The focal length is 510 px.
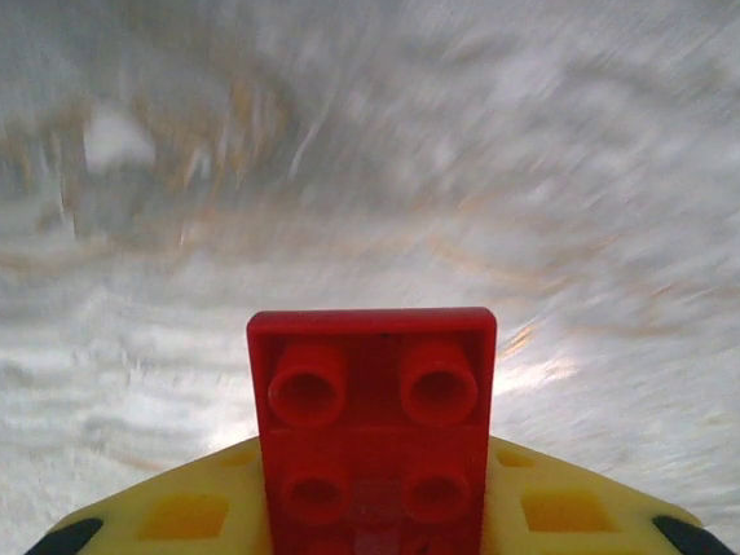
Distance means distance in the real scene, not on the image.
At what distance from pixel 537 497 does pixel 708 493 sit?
7.30 inches

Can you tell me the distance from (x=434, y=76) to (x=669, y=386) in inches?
5.67

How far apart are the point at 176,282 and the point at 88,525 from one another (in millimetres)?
114

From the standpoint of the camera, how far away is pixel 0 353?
6.65 inches

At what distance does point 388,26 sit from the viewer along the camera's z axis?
0.158 meters

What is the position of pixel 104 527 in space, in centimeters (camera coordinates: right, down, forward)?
(-3.3, 3.1, 6.3)

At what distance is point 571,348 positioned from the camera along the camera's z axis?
0.186 m

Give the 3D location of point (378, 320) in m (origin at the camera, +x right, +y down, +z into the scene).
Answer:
(0.001, 0.006, 0.070)

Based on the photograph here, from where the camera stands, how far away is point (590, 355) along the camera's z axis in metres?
0.187

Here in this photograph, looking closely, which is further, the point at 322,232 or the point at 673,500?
the point at 673,500

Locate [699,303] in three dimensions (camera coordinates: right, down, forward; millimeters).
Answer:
(121, 9, 186)

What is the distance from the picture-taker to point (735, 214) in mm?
180

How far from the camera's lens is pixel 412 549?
0.078 meters

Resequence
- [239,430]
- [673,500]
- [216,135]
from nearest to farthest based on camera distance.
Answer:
[216,135] → [239,430] → [673,500]

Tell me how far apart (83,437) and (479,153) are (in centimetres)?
16.9

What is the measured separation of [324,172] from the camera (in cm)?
16.5

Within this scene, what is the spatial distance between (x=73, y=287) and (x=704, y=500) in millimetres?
252

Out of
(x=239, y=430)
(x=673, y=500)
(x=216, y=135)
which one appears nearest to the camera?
(x=216, y=135)

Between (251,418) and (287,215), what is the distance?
7.4 centimetres

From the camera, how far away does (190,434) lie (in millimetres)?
181

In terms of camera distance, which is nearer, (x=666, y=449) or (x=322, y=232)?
(x=322, y=232)

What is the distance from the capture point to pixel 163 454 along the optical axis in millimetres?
181
